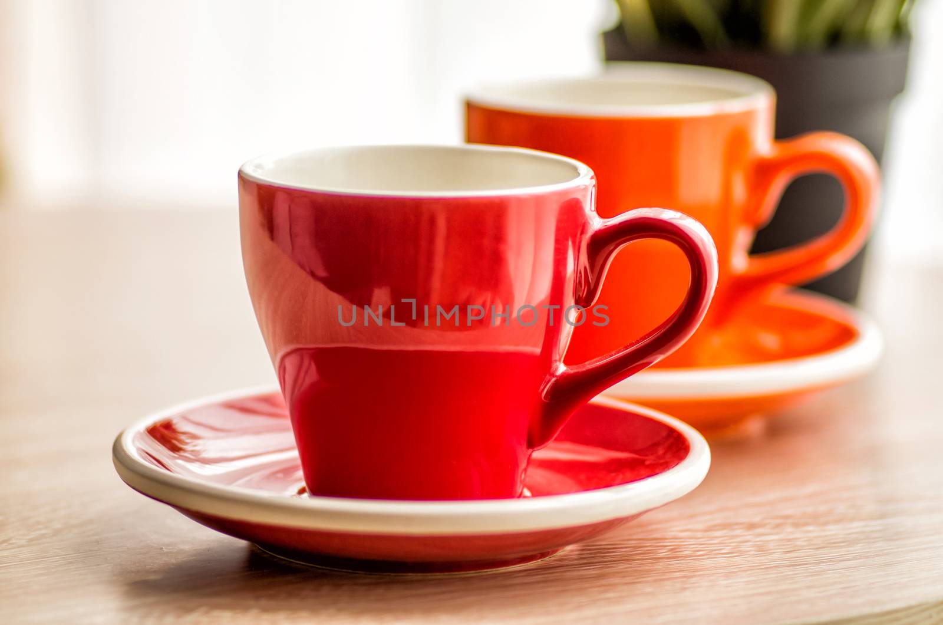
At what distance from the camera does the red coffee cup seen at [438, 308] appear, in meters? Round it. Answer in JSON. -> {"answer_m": 0.34}
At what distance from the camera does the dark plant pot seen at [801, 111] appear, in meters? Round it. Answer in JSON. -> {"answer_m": 0.56}
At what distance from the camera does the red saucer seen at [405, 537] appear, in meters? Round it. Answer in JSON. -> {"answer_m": 0.33}
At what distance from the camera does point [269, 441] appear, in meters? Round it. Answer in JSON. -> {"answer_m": 0.40}
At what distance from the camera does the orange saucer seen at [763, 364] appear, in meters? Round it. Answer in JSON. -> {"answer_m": 0.47}
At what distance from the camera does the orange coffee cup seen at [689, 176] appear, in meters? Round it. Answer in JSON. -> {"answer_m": 0.45}
